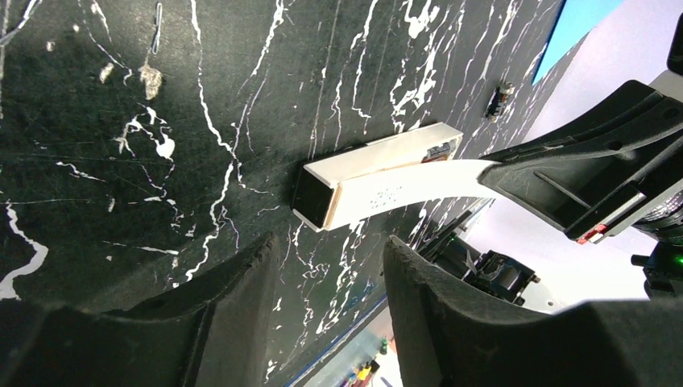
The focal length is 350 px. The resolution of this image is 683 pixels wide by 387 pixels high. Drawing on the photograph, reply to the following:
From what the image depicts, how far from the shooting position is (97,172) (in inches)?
3.81

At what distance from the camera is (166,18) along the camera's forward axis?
88 mm

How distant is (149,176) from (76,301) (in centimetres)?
5.1

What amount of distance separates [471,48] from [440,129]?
0.190ft

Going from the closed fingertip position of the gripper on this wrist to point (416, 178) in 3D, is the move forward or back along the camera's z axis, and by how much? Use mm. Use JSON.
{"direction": "forward", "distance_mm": 46}

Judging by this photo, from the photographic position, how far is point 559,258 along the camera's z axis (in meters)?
0.762

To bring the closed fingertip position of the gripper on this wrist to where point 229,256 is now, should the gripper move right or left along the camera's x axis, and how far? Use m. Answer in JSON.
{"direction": "left", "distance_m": 0.048}

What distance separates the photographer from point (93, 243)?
4.26 inches

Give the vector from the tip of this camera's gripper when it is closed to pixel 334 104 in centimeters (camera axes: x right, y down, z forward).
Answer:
(0.2, -6.0, 1.0)

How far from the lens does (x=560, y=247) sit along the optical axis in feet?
2.473

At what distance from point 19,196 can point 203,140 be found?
50mm

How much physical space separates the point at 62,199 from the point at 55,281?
0.031 m

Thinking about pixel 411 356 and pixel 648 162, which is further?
pixel 648 162

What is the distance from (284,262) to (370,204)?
7.0 centimetres

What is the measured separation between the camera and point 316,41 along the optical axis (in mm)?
129

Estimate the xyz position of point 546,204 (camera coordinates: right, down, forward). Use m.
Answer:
(0.149, 0.005, 0.244)

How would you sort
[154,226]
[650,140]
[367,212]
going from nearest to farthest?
[154,226]
[367,212]
[650,140]

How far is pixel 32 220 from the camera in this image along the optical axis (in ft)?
0.299

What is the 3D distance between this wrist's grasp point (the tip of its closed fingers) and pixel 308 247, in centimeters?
8.0

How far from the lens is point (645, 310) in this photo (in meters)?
0.034

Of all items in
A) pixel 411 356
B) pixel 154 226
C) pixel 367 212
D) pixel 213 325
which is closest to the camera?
pixel 213 325

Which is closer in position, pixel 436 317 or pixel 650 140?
pixel 436 317

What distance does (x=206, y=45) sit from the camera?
99mm

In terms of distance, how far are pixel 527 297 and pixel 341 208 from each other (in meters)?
0.465

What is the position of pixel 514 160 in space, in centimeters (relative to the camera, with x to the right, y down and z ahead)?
(11.6, -2.3, 22.5)

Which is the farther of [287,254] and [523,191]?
[523,191]

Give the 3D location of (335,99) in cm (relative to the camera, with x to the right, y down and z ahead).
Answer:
(0.0, -4.4, 15.8)
